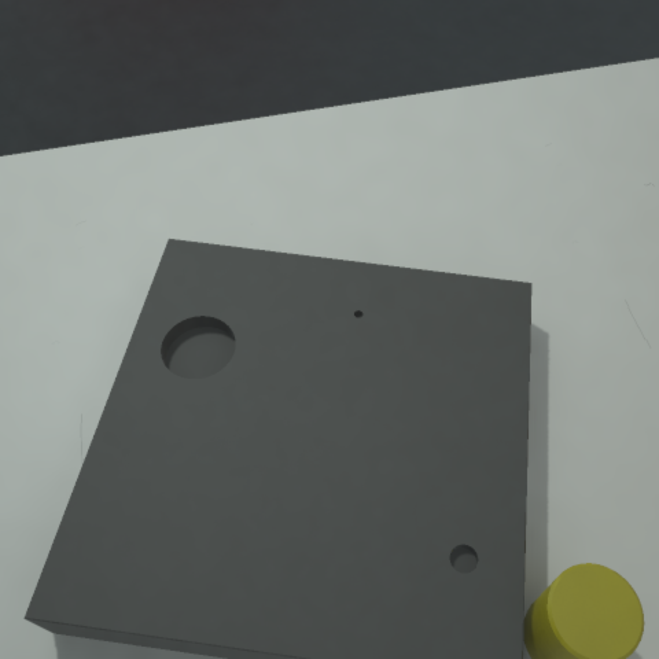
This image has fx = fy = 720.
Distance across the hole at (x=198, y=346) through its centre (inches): 1.3
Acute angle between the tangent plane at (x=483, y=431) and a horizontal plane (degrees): 0
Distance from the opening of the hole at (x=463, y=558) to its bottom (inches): 0.2
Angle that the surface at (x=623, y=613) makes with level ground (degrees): 0
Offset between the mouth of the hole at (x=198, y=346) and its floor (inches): 0.4
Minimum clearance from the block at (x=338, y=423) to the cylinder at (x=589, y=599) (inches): 0.2
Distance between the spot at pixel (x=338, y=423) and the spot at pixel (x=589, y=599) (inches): 4.8
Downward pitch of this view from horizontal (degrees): 57
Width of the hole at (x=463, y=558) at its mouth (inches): 0.4
